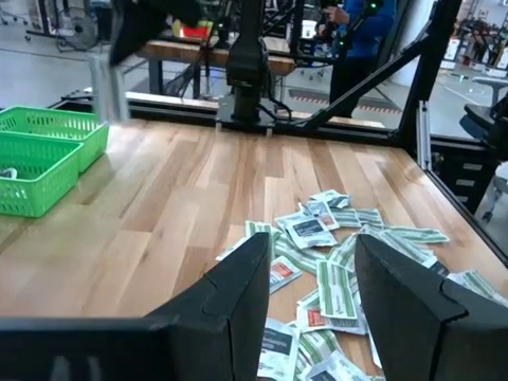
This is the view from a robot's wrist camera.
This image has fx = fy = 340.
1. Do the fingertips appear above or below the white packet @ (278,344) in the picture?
above
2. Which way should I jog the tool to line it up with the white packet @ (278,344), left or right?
left
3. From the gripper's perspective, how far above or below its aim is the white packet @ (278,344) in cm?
down by 16.9
